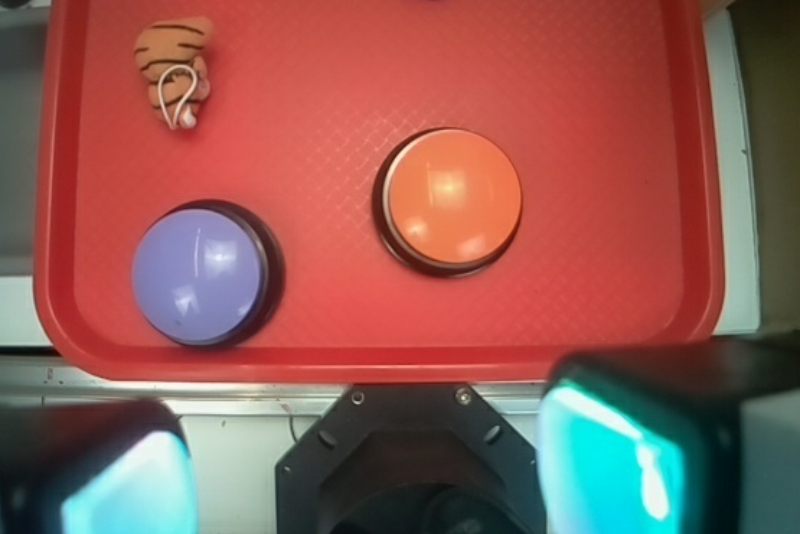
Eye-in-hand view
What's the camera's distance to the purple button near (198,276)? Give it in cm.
24.6 cm
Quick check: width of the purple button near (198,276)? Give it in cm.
6.9 cm
